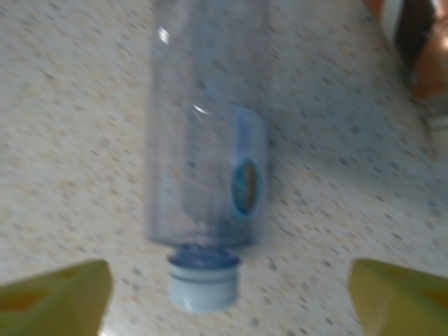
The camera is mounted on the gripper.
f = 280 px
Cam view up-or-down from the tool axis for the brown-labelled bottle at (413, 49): up
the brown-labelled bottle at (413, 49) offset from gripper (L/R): right by 3 inches
